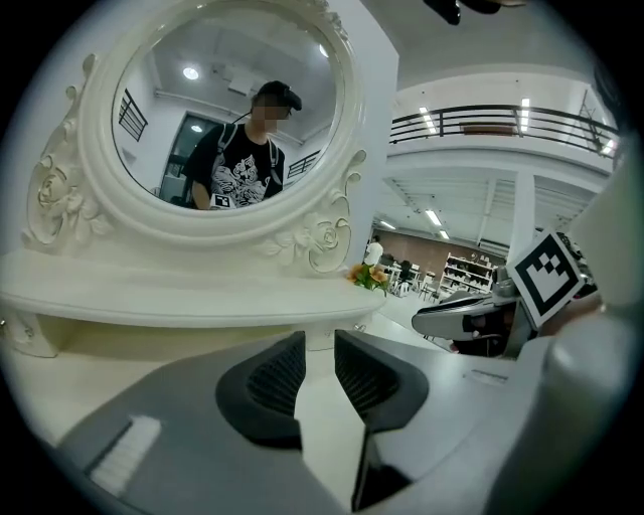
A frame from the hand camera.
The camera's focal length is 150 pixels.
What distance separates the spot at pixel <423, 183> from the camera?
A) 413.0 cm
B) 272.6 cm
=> B
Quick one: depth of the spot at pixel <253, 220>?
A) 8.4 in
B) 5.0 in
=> A
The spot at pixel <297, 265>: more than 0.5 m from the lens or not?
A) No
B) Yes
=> A
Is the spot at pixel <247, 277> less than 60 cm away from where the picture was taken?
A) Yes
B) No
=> A
